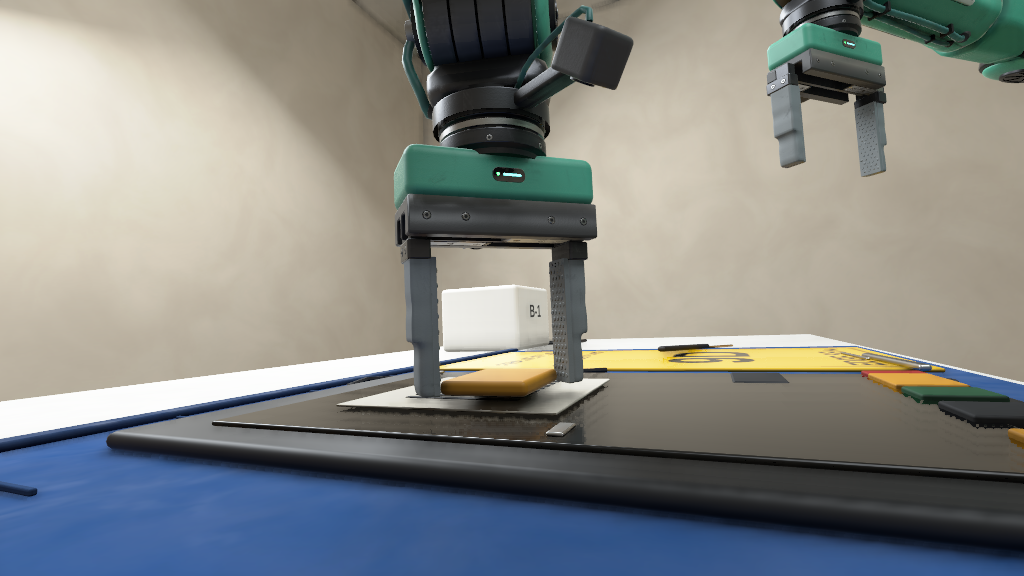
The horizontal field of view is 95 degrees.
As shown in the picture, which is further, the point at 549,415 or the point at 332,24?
the point at 332,24

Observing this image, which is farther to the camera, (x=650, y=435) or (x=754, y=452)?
(x=650, y=435)

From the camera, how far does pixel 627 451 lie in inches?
6.88

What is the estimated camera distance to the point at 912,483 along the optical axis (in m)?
0.14

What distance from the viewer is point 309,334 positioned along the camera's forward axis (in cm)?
217.1

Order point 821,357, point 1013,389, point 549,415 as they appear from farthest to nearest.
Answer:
point 821,357
point 1013,389
point 549,415

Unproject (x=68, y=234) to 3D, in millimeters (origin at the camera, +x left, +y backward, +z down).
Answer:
(1293, -1377, -156)

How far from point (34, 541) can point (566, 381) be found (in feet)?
0.74

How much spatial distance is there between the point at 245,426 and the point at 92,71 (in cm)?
182.5

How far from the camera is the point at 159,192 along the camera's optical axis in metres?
1.61

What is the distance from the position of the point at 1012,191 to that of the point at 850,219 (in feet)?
1.88

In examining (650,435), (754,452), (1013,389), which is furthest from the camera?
(1013,389)

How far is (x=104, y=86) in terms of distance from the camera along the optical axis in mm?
1485

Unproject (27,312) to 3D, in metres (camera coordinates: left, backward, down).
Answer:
(1.317, -1.284, 0.067)

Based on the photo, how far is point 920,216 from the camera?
2102 mm

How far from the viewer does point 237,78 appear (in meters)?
1.92

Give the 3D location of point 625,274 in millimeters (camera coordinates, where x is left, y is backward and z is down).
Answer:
(-625, -2599, -74)

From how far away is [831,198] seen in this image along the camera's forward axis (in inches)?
88.10

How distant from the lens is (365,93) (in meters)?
2.65

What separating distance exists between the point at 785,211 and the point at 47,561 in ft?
8.74

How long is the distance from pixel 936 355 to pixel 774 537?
2632 millimetres

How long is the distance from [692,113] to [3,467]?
2762mm

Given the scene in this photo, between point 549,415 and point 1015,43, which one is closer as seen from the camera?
point 549,415
